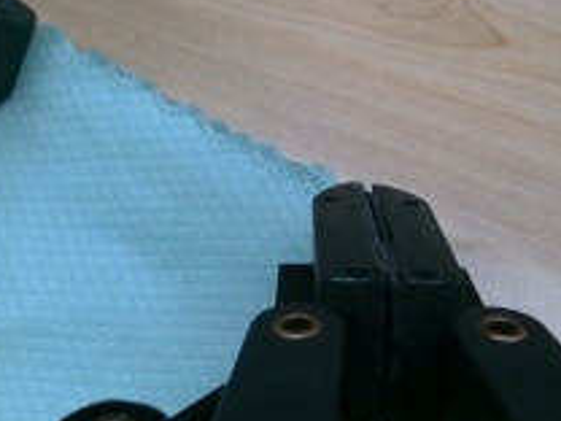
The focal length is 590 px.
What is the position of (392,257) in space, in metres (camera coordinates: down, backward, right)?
(0.007, -0.083, 0.016)

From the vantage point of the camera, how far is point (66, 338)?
0.114 metres

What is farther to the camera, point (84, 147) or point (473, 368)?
point (84, 147)

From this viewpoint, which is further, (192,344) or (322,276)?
(192,344)

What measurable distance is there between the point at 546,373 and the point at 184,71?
0.137m

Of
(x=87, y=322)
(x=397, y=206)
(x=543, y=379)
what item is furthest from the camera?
(x=87, y=322)

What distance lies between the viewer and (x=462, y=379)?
6.7 centimetres

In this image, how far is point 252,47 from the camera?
6.80 inches

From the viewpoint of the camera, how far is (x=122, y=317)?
4.56 inches

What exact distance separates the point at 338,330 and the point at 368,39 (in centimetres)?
12.0

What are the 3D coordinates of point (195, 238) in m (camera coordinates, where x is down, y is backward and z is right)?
(0.006, -0.115, -0.016)

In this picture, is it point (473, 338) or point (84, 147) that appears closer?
point (473, 338)

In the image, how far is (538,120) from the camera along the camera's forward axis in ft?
0.484

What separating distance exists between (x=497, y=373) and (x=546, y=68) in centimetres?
12.0

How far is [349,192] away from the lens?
0.100 metres

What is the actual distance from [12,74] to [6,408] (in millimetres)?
67

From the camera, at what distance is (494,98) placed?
6.00 inches

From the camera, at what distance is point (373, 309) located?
7.7 centimetres

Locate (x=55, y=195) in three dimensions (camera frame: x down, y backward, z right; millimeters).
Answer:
(-3, -125, -47)

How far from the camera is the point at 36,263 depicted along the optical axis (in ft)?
0.402

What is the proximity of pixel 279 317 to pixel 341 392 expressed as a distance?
12mm

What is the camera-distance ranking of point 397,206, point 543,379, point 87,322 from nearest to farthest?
1. point 543,379
2. point 397,206
3. point 87,322
